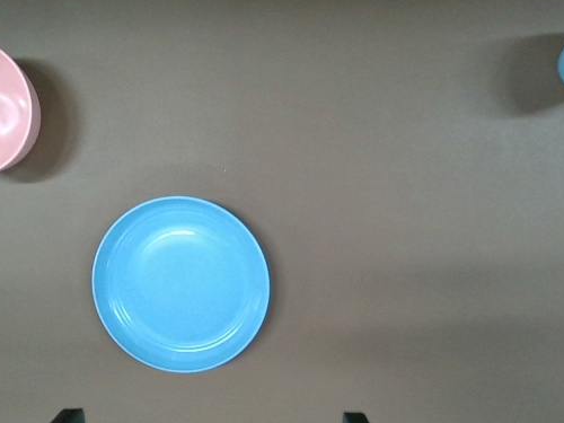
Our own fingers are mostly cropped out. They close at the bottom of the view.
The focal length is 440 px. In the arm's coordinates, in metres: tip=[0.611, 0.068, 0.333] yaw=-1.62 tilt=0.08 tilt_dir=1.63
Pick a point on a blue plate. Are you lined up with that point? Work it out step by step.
Blue plate: pixel (182, 273)
Spot straight below the gripper: (258, 281)
Error right in the picture ≈ -0.087 m
Error up in the picture ≈ 0.007 m
Picture right, in the arm's axes = (cos(yaw), sin(yaw)) = (cos(-1.62), sin(-1.62)) = (-0.049, -0.999)
Picture up, in the arm's axes = (-sin(yaw), cos(yaw)) = (0.999, -0.049)
Move = error right × picture right + error up × picture up = -0.087 × (-0.049, -0.999) + 0.007 × (0.999, -0.049) = (0.011, 0.087) m
New position = tip + move = (0.611, 0.068) + (0.011, 0.087) = (0.622, 0.155) m
Length of the move = √(0.011² + 0.087²) = 0.088 m
Lined up (within 0.02 m)? 0.088 ≥ 0.02, so no
